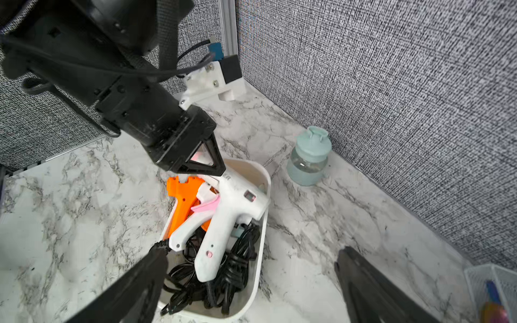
Prompt: Before the grasp: does the light blue cap fit within a 4 cm grip aperture?
(A) Yes
(B) No
Response: B

